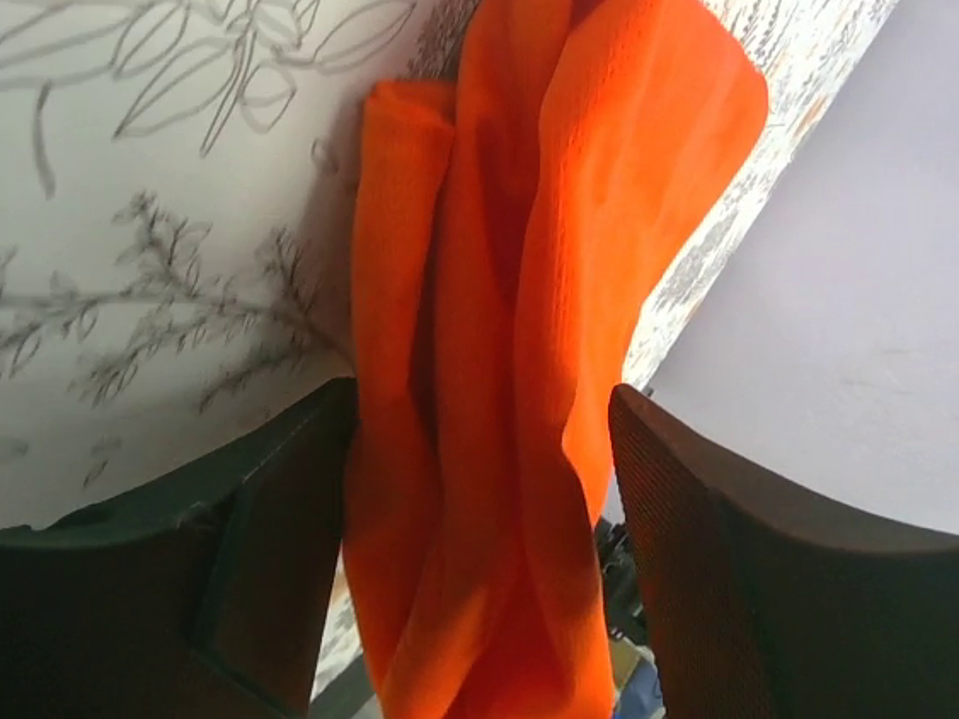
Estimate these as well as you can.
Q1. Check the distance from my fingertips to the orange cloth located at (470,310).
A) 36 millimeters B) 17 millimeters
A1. A)

